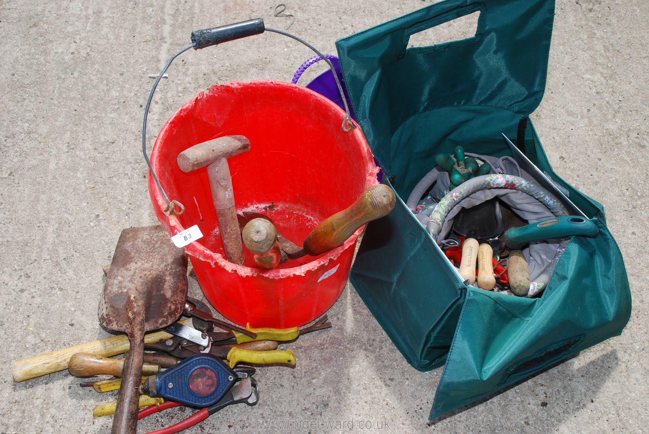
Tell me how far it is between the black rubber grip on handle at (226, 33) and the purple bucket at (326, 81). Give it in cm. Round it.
~28 centimeters
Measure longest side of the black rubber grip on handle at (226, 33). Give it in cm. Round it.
Roughly 9 centimeters.
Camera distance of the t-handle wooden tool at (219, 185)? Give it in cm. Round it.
I'd say 99 centimeters.
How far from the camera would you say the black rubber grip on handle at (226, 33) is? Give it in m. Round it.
The depth is 0.89 meters.
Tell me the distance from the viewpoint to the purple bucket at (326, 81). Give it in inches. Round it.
It's 45 inches away.
